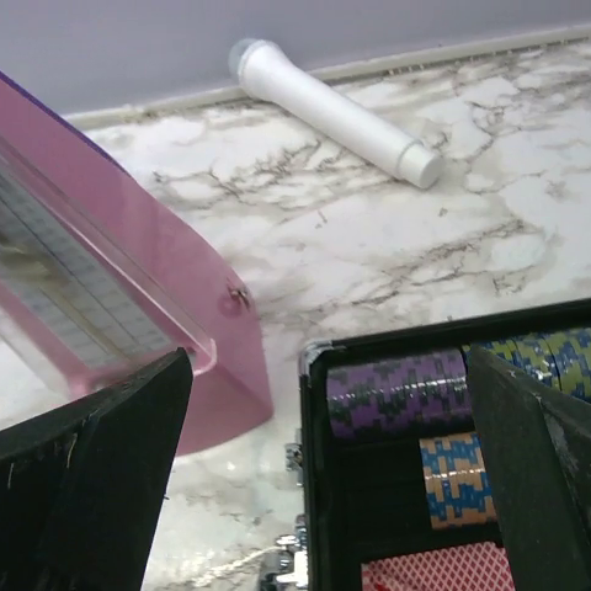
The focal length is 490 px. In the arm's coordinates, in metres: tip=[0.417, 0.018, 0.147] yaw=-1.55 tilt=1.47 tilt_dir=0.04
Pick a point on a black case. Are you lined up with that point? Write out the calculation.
Black case: at (366, 511)
Going straight down, the gripper lands at: (373, 455)
Gap right in the picture ≈ -0.004 m
Gap up in the picture ≈ -0.024 m
Picture right, in the arm's axes = (cos(yaw), sin(yaw)) = (cos(-1.55), sin(-1.55)) = (0.021, -1.000)
Picture up, in the arm's axes = (-sin(yaw), cos(yaw)) = (1.000, 0.021)
Move = gap right × picture right + gap up × picture up = -0.004 × (0.021, -1.000) + (-0.024) × (1.000, 0.021) = (-0.024, 0.003) m
Goal = tip + move = (0.417, 0.018) + (-0.024, 0.003) = (0.393, 0.021) m
Length of the move = √((-0.024)² + 0.003²) = 0.024 m
Lined up (within 0.02 m)? 0.024 ≥ 0.02, so no
